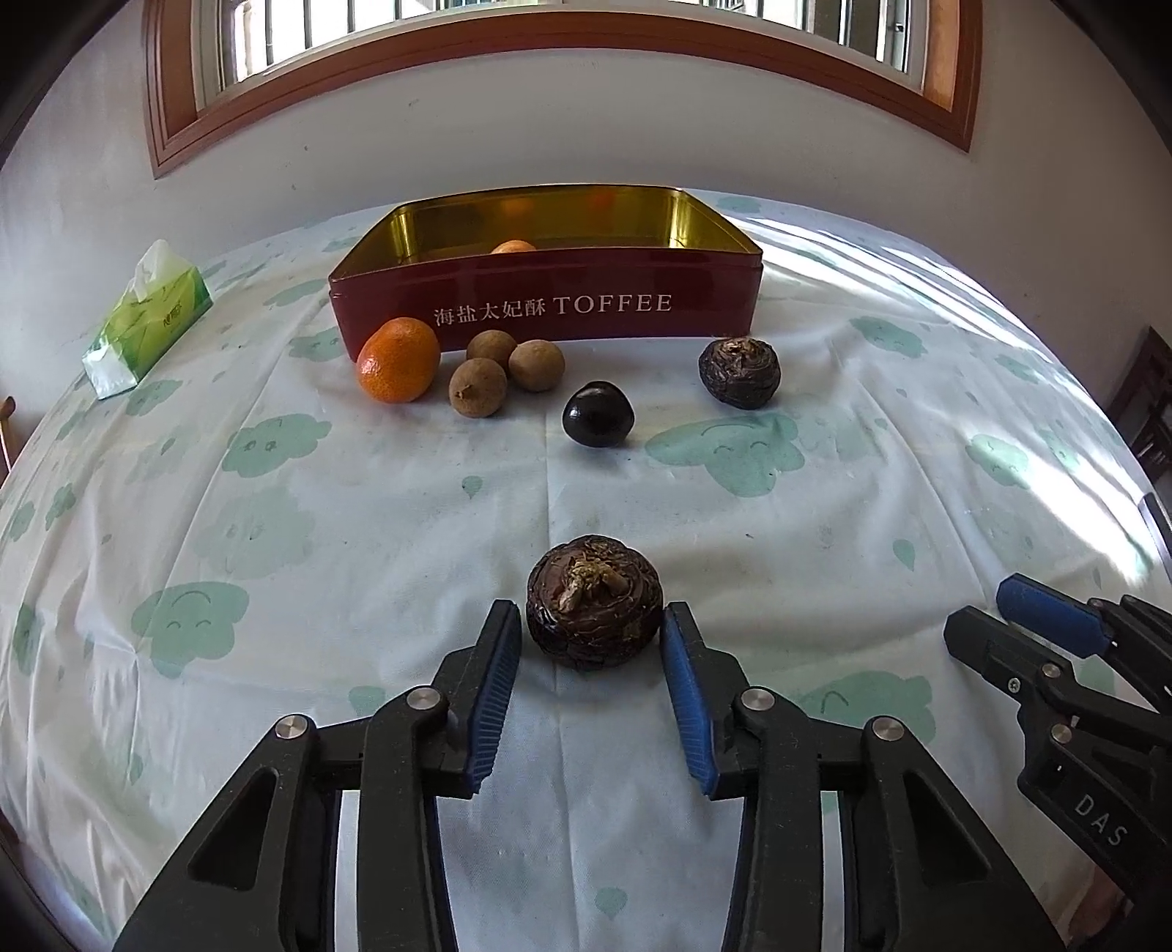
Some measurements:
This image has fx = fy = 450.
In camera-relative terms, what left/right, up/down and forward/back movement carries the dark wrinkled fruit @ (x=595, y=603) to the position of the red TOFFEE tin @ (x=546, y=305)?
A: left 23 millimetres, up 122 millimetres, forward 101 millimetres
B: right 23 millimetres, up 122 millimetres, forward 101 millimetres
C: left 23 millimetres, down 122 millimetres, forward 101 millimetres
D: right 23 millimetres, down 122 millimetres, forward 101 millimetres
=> A: left 23 millimetres, up 122 millimetres, forward 101 millimetres
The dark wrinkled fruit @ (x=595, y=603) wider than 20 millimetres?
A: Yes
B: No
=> A: Yes
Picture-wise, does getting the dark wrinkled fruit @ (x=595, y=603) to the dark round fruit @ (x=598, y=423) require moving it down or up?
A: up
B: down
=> A: up
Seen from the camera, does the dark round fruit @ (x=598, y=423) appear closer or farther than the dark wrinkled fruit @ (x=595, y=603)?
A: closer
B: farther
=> B: farther
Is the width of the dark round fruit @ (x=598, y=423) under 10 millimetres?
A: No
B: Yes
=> A: No
